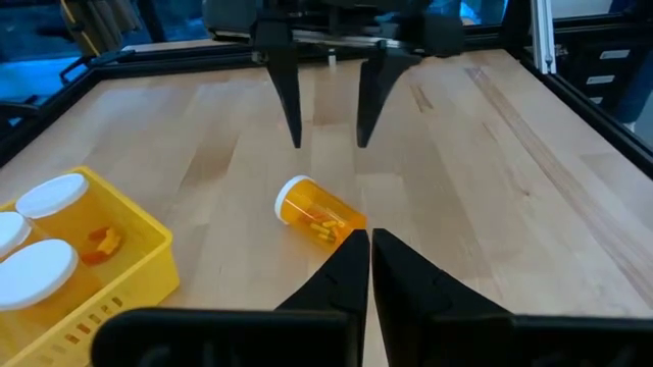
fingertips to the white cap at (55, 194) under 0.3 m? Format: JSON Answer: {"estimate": true}
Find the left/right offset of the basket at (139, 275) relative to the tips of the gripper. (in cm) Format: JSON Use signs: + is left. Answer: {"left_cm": 13.4}
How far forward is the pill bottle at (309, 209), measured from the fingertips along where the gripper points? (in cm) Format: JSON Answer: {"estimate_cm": 15.5}
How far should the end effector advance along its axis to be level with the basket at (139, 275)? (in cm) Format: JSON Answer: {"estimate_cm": 8.3}
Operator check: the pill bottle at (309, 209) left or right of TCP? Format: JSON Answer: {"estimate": "left"}
